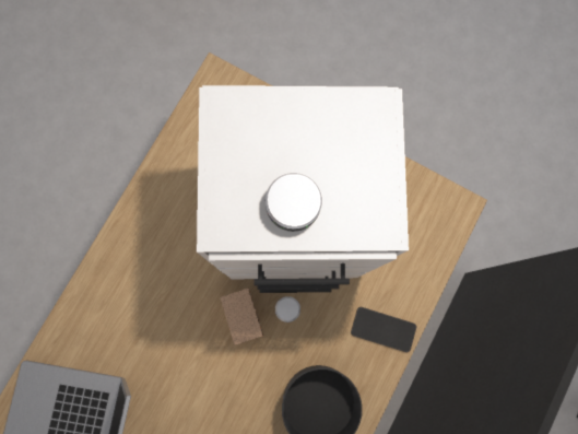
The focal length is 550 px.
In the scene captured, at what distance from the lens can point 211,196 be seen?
33.22 inches

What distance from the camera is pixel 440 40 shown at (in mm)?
2310

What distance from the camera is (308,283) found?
898mm

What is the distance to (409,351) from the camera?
1244 mm

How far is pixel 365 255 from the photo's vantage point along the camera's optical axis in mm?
845

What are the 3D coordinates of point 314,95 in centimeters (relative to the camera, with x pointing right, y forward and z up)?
(4.1, 87.7, 19.3)

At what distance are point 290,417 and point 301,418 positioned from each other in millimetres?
25

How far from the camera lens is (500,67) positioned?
90.36 inches

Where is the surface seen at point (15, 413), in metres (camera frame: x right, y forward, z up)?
(-0.594, 1.199, -0.429)

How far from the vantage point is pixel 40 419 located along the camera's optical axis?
1.198 m

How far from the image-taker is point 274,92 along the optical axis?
87.6 cm

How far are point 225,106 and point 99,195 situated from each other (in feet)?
4.730

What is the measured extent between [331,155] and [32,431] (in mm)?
904

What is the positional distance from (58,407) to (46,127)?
1.343m

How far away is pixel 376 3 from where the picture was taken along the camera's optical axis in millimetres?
2333

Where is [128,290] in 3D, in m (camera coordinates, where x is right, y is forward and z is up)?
(-0.368, 1.263, -0.168)
